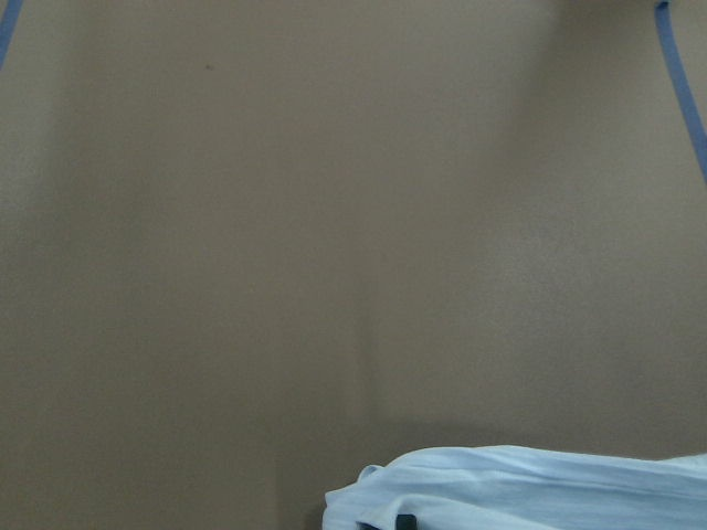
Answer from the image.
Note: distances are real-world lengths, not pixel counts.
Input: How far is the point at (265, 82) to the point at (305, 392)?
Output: About 7.0 inches
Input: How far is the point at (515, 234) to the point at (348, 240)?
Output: About 3.4 inches
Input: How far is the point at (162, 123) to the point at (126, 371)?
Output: About 5.3 inches
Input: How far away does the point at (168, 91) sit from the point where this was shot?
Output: About 11.3 inches
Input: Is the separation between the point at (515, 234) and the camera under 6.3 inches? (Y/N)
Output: N
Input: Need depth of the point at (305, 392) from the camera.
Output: About 8.9 inches
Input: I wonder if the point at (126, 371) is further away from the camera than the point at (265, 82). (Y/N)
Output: N
